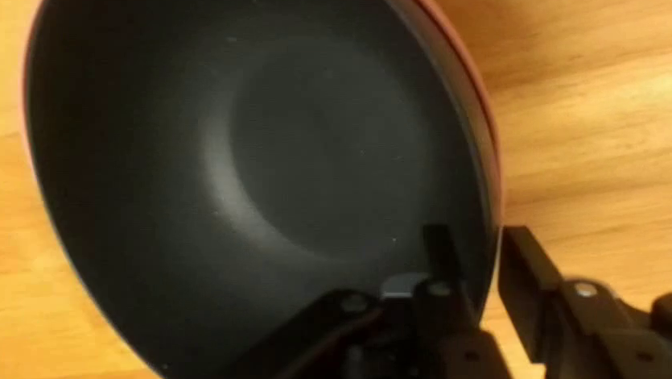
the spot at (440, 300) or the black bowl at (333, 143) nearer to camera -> the spot at (440, 300)
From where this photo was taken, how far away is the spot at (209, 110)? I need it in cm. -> ~22.6 centimetres
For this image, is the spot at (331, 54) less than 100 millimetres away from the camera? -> no
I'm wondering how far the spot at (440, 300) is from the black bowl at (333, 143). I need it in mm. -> ~110 millimetres
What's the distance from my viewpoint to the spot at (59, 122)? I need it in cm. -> ~20.0 centimetres
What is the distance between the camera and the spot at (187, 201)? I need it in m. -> ~0.236 metres
